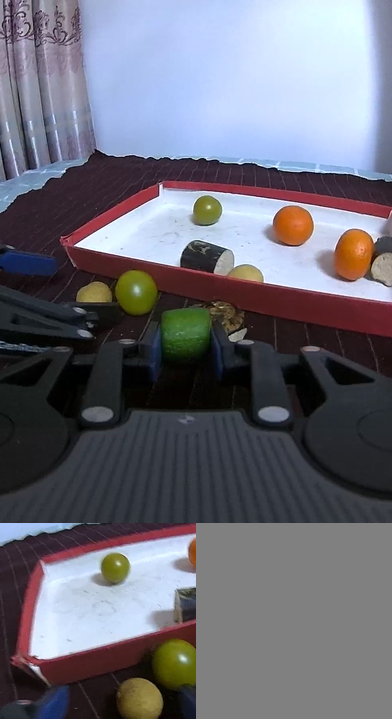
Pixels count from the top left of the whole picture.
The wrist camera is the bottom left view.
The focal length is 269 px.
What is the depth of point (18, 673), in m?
0.206
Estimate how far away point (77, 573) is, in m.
0.325
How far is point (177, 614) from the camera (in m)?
0.214
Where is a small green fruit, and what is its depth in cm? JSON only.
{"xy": [114, 568], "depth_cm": 28.4}
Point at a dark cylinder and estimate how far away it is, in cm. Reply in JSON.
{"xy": [195, 603], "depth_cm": 19.5}
